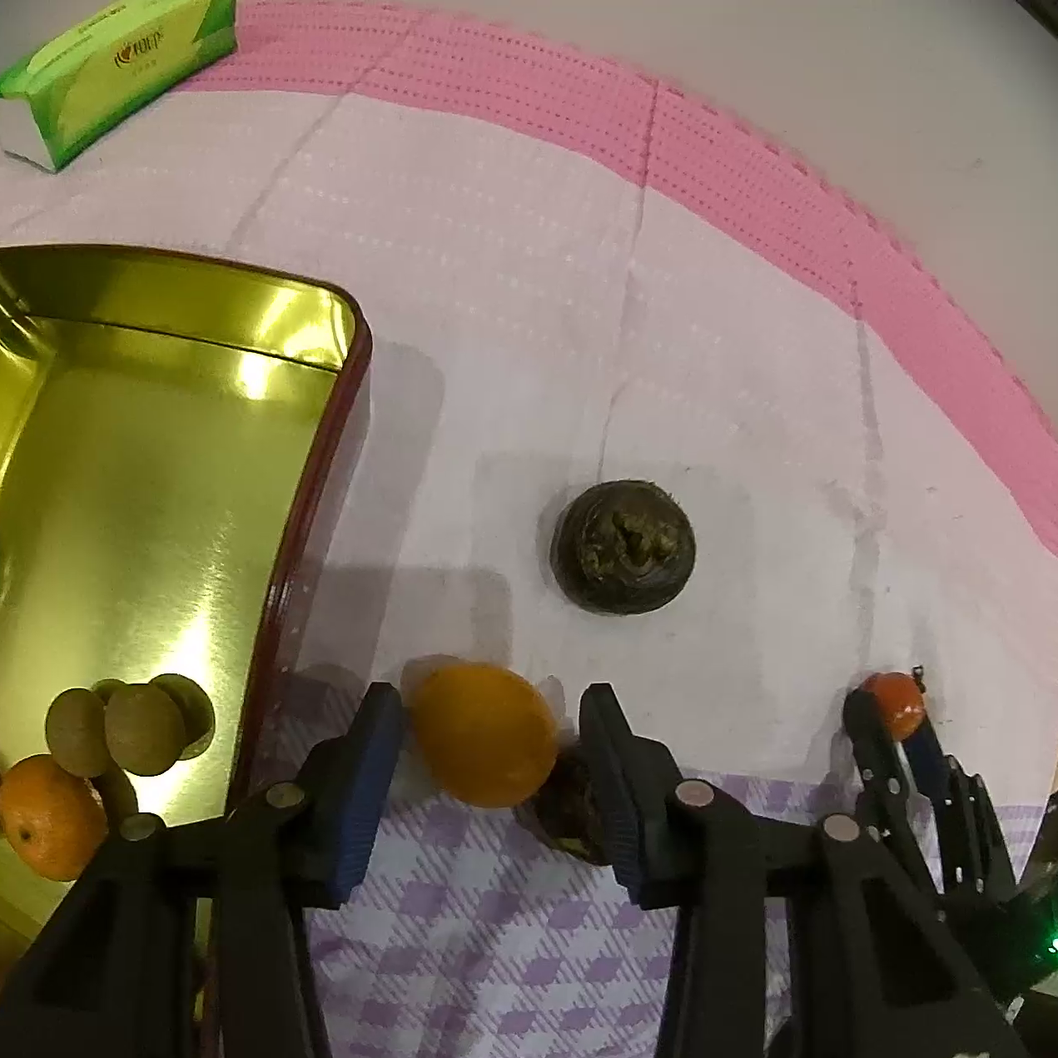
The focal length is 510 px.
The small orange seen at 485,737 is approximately 34 millimeters in width.
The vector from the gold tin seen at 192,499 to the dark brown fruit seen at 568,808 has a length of 140 millimeters.
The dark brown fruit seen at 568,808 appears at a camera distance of 130 millimeters.
